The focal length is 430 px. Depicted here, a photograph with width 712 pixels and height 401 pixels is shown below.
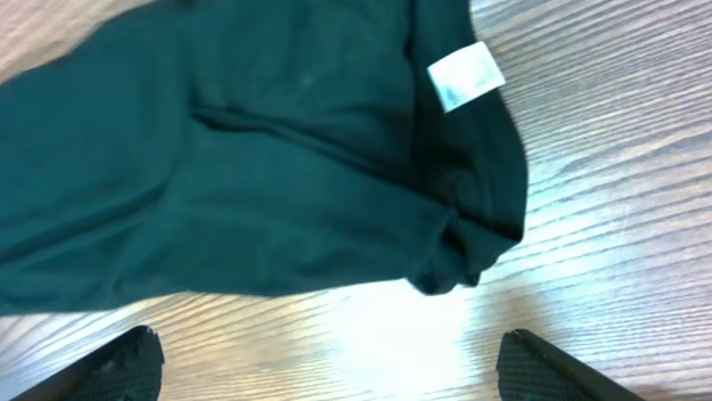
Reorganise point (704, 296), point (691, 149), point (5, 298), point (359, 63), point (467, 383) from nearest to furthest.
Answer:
point (359, 63) → point (691, 149) → point (704, 296) → point (467, 383) → point (5, 298)

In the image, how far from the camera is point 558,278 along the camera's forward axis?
28.5 cm

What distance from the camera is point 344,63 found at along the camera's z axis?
0.698ft

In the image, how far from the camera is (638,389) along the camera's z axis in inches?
12.37

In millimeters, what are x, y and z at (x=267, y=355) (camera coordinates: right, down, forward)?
(-77, 132, 366)

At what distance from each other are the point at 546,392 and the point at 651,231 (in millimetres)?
231

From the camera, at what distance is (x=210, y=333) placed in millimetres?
367

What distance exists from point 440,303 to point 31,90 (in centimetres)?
31.7

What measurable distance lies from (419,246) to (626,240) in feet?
0.412

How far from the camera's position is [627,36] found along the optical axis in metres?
0.217

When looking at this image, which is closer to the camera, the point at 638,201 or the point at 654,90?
the point at 654,90

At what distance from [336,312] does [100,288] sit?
19.9 cm

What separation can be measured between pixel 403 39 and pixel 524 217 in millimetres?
131

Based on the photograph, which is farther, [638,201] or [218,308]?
[218,308]

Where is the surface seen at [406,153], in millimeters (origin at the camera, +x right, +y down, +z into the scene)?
(28, -26, 240)

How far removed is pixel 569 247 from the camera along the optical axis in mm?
274

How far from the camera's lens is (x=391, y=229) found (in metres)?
0.252

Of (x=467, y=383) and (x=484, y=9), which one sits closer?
(x=484, y=9)

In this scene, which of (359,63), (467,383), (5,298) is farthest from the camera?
(5,298)

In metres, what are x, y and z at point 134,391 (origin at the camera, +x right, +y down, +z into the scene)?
(-0.043, 0.037, 0.081)

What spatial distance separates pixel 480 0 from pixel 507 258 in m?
0.157

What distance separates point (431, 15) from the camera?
0.214 metres

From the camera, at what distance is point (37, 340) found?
0.417m
